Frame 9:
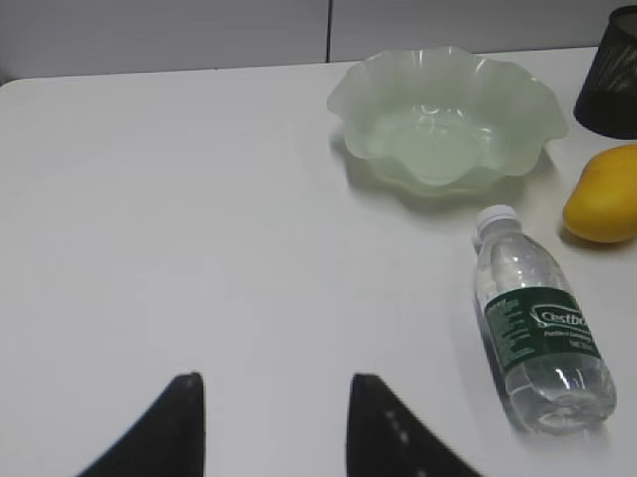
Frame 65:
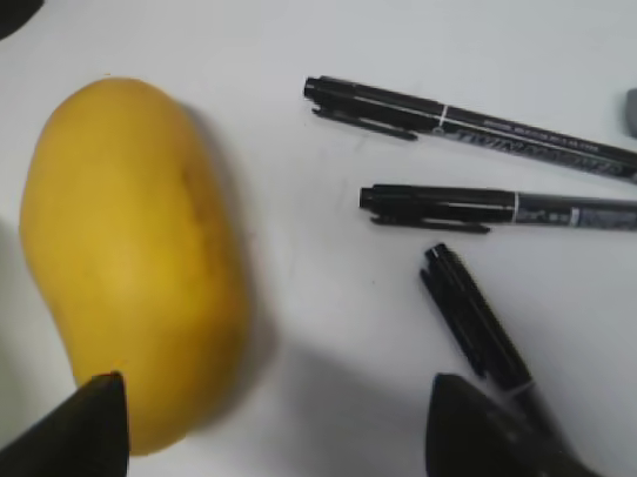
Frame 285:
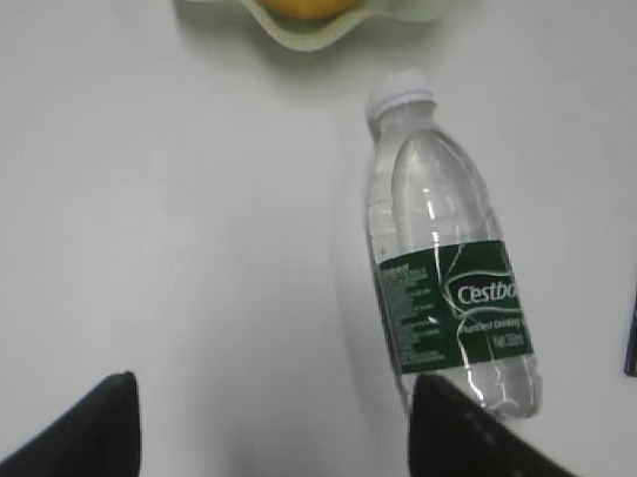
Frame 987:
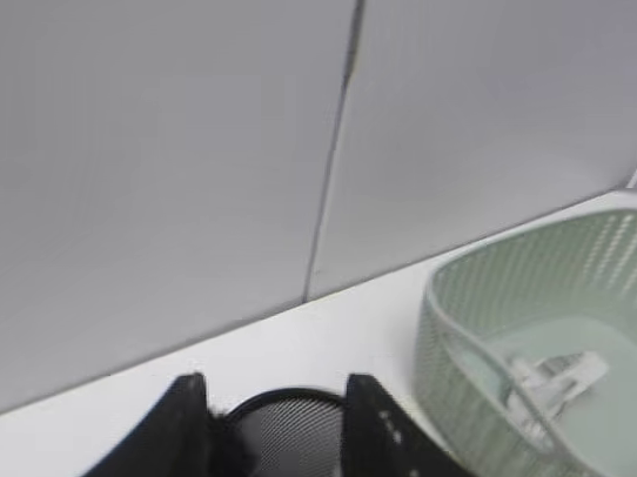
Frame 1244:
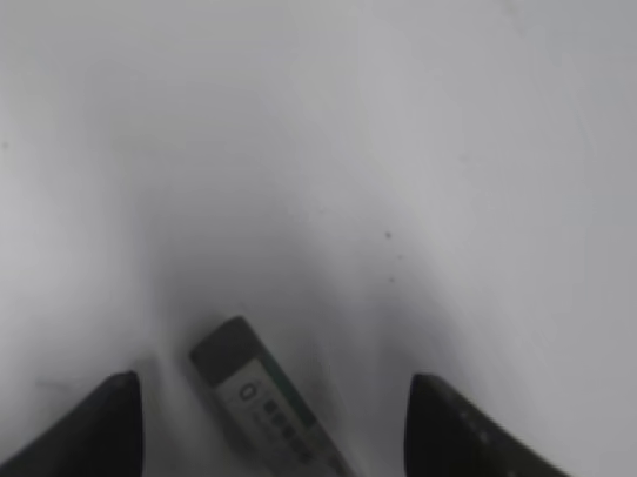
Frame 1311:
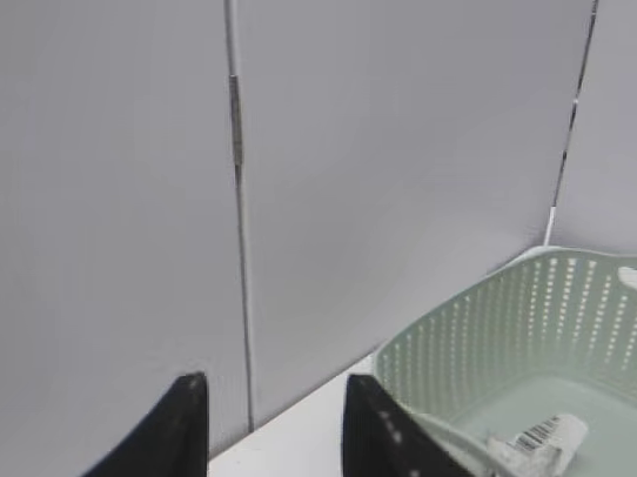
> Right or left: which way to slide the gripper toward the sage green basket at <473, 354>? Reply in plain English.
right
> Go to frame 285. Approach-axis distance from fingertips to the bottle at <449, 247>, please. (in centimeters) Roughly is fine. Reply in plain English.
14 cm.
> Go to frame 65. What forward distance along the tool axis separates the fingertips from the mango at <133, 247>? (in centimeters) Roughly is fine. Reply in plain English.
Roughly 5 cm.
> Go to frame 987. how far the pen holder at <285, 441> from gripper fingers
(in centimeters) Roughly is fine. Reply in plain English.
Roughly 12 cm.
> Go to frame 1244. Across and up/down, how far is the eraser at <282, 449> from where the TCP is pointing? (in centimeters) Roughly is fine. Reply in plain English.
0 cm to the right and 2 cm down to line up with the eraser at <282, 449>.
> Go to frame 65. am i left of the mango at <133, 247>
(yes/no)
No.
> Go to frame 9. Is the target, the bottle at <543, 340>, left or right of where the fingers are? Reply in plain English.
That's right.
